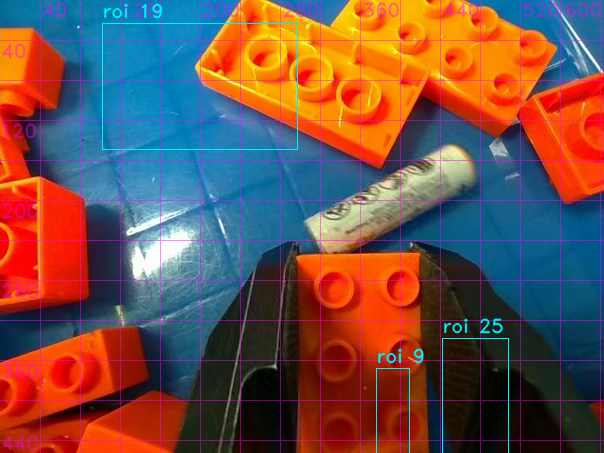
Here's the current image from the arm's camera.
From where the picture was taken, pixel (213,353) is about 62 mm away.
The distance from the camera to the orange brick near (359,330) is 87 mm.
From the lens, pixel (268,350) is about 61 mm away.
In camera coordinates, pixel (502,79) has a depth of 114 mm.
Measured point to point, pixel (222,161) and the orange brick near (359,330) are 66 mm apart.
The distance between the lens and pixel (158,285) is 109 mm.
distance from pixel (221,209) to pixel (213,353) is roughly 59 mm
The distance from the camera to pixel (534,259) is 109 mm.
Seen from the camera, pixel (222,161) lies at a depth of 117 mm.
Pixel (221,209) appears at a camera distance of 114 mm.
